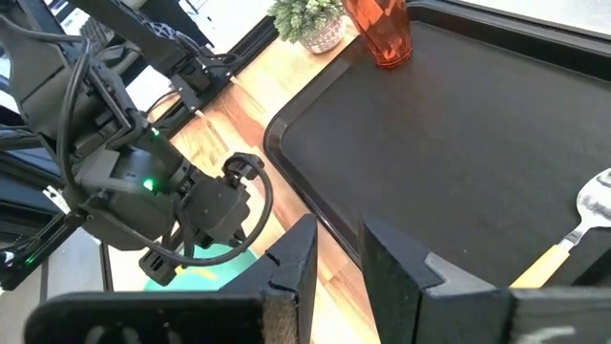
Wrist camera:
Question: left shift needed to align gripper with the spoon seen at (x=595, y=194)?
A) No B) Yes
Answer: A)

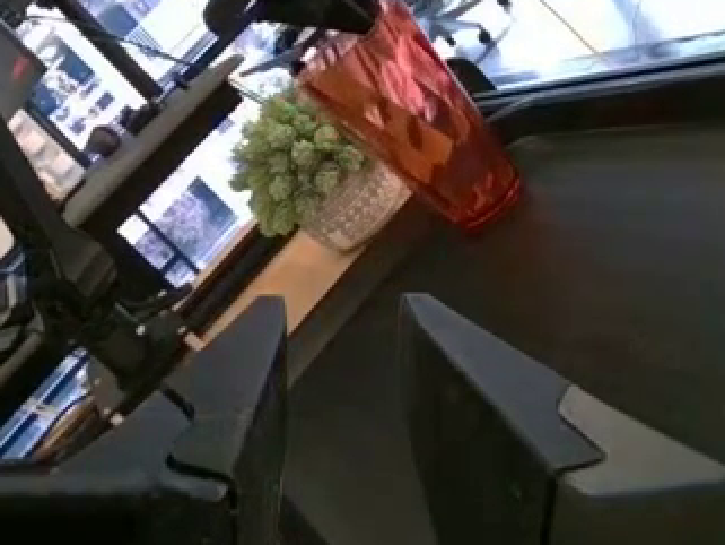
Question: left shift needed to align gripper with the small translucent red faceted tumbler seen at (x=380, y=80)?
A) Yes B) No
Answer: B)

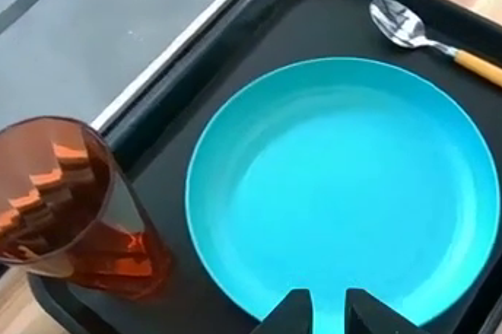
Question: left shift needed to align gripper with the spoon seen at (x=397, y=22)?
A) No B) Yes
Answer: A)

